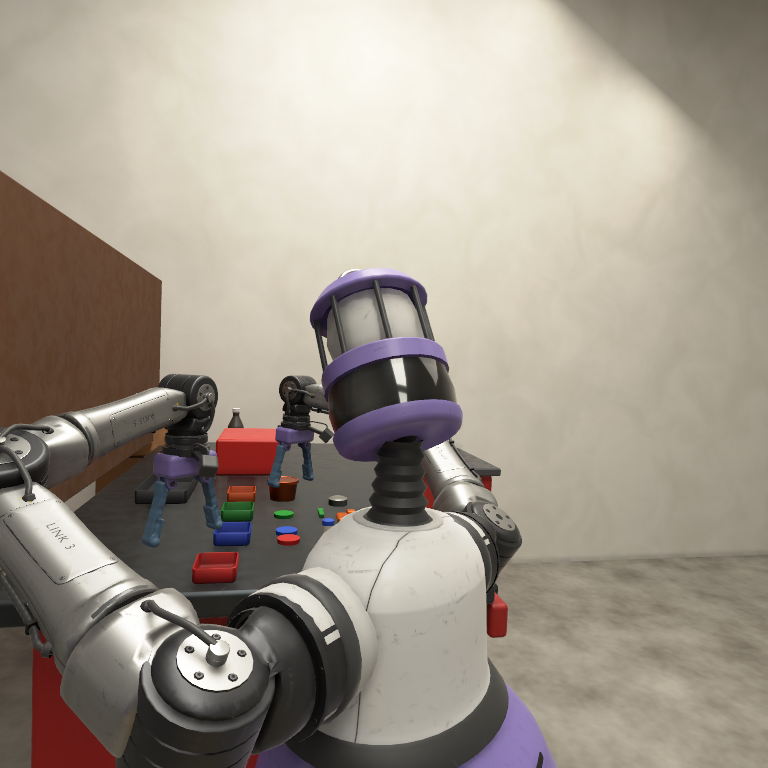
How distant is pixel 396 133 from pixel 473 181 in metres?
0.542

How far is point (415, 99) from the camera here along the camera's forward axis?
3.299m

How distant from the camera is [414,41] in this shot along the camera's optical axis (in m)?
3.281

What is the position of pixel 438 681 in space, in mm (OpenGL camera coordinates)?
(52, -286, -535)

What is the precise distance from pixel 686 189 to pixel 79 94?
3.692 metres

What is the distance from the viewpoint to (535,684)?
2.213m

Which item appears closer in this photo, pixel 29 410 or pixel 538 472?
pixel 29 410

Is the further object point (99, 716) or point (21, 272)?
point (21, 272)

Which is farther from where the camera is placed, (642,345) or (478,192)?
(642,345)

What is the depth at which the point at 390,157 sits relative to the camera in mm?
3286

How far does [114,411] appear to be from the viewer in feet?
2.327

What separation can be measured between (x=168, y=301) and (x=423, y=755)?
9.714 feet

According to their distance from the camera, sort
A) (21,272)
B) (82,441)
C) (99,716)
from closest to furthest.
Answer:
(99,716) → (82,441) → (21,272)

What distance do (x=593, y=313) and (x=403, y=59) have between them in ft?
6.344

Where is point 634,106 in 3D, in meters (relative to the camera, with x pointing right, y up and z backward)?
(1.609, 1.783, -3.577)

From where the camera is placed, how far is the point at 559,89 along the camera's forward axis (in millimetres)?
3472

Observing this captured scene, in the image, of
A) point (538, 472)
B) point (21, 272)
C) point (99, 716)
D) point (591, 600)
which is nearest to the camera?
point (99, 716)

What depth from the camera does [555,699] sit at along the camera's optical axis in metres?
2.118

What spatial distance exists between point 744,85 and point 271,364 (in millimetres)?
3632

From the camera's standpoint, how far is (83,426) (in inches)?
25.85

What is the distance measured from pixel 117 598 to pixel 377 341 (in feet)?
1.085

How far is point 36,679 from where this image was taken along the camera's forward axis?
3.433 ft

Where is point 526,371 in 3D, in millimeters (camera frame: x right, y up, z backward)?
(900, 79, -3519)
